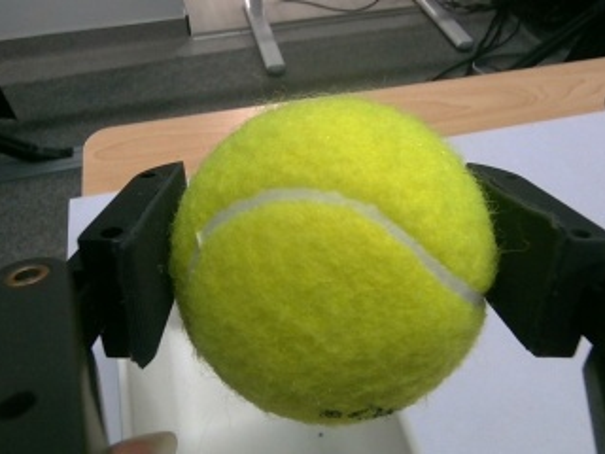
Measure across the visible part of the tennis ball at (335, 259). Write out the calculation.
True size ~ 6.7 cm
Edge pixels: (182, 310), (487, 209)
Size in the image = sqrt((487 - 182)**2 + (310 - 209)**2) = 321 px
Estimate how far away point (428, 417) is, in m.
0.232
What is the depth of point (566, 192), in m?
0.334
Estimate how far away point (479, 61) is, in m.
1.608
